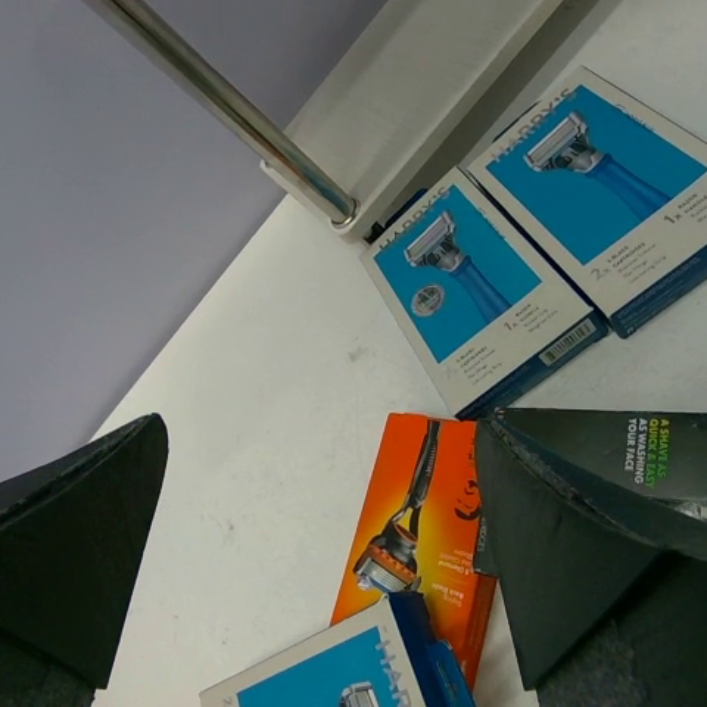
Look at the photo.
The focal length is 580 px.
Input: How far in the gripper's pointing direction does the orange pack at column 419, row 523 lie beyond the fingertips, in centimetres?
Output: 7.8
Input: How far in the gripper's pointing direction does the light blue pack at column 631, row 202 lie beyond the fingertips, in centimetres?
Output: 23.3
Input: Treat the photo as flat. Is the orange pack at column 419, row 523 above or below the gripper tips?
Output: below
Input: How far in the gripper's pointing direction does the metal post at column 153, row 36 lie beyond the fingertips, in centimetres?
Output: 29.3
